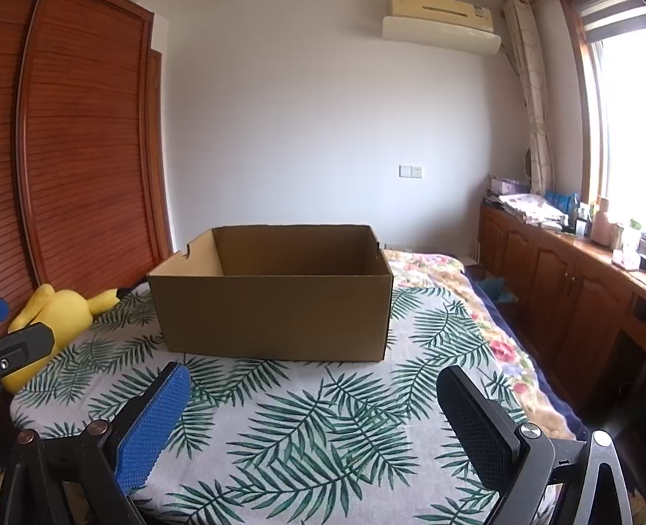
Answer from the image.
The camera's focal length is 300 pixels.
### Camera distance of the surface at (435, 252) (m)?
2.224m or so.

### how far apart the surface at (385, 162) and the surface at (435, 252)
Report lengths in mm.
797mm

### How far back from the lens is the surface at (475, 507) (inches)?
Looks like 6.3in.

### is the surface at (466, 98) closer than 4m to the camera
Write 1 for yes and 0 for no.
1

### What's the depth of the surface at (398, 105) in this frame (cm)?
The surface at (398, 105) sits about 186.7cm away.

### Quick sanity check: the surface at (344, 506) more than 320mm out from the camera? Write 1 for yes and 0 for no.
0

